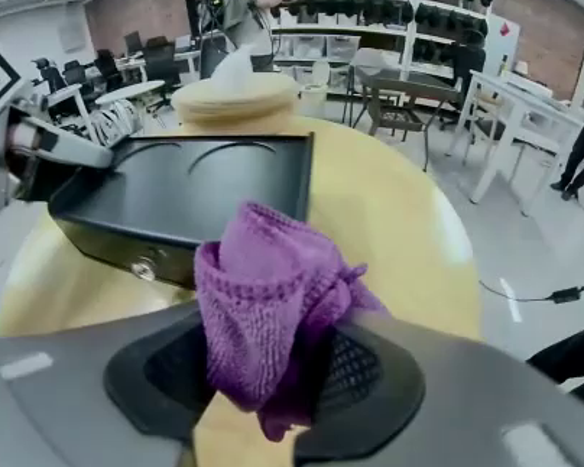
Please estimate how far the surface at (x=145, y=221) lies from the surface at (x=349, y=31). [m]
Roughly 3.311 metres.
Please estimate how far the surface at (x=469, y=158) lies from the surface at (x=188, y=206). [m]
Roughly 2.561 metres.
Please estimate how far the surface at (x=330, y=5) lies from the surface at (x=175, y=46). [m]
Roughly 2.801 metres.
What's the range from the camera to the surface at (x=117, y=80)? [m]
Roughly 2.522 metres.
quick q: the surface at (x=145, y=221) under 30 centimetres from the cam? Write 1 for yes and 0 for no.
1
